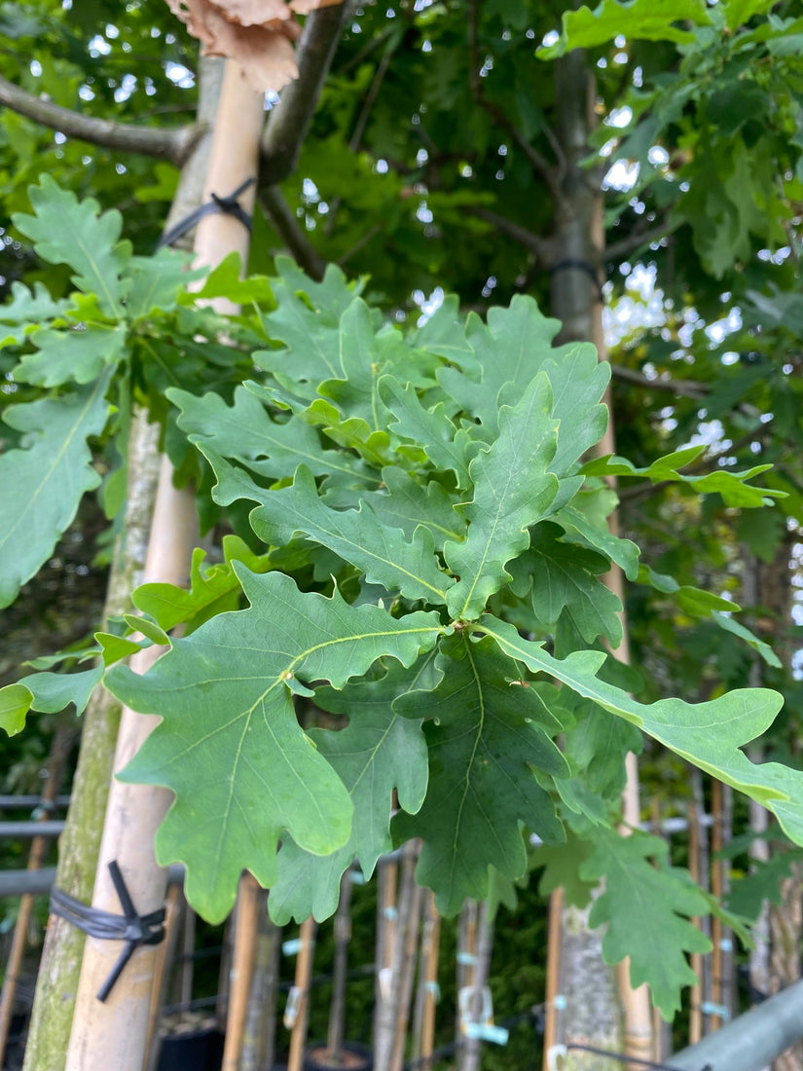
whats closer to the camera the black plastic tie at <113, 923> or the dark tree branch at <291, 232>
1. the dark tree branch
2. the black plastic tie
2
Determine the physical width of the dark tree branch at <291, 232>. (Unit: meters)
0.023 m
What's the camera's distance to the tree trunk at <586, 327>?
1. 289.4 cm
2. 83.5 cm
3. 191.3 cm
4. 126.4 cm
4
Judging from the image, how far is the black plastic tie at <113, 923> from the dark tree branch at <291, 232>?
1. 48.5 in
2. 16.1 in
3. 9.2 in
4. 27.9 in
4
